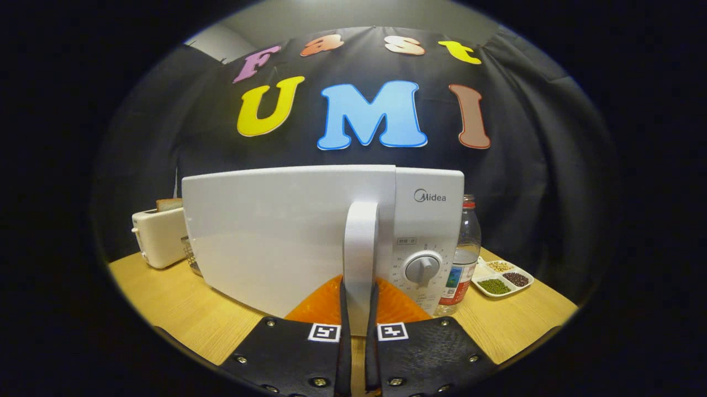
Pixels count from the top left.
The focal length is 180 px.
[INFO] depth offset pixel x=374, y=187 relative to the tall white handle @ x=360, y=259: 2.6 centimetres
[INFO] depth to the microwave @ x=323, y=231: 14.8 centimetres
